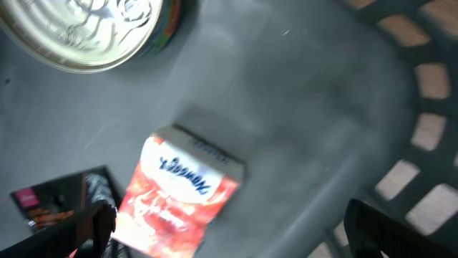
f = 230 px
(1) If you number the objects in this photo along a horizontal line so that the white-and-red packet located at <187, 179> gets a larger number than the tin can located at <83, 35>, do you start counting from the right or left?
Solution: left
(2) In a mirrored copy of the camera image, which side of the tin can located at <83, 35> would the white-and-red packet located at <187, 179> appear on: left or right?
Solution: left
